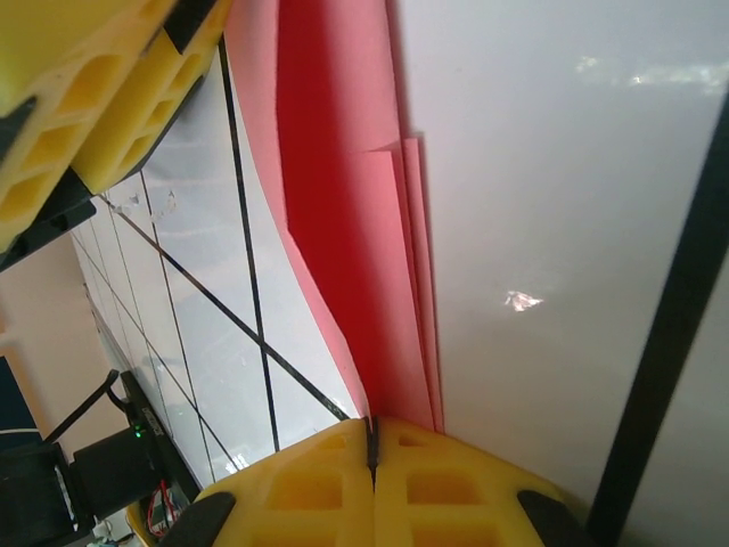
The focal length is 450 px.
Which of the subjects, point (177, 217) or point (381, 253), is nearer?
point (381, 253)

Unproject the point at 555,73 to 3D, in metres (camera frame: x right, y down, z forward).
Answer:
(0.020, -0.022, 0.047)

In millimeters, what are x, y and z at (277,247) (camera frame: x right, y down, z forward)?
(-21, -8, 111)

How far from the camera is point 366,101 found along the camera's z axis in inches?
2.72

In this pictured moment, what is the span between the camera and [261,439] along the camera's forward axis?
173 mm

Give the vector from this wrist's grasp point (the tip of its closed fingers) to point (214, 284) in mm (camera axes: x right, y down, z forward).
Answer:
(-55, -32, 66)

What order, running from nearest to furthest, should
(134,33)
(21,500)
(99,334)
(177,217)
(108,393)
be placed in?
(134,33)
(177,217)
(21,500)
(108,393)
(99,334)

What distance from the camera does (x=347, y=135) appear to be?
0.074m

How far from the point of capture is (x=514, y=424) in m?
0.067

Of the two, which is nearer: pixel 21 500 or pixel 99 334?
pixel 21 500

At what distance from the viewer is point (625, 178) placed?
4.5cm

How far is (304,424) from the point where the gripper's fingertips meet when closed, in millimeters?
46

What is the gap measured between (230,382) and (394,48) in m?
0.152

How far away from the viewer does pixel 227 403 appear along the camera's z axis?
19.7 centimetres

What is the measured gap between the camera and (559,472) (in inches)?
2.49

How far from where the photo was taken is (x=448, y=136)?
0.061 meters

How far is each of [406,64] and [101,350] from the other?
0.740m

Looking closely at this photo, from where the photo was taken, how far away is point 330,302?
0.300 ft

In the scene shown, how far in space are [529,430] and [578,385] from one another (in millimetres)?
12

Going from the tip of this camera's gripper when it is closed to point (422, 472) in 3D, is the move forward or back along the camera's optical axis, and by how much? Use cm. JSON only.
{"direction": "back", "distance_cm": 2.4}

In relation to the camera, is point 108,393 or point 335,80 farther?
point 108,393

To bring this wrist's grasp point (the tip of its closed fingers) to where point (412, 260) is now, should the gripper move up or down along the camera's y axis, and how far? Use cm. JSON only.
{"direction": "up", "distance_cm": 3.7}

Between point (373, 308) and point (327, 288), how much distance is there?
0.012 meters

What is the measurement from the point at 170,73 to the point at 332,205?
0.145 ft

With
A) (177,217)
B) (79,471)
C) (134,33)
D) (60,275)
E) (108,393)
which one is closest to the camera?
(134,33)

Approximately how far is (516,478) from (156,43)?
0.099m

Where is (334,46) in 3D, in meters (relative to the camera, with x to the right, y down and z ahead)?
(-0.005, -0.036, 0.070)
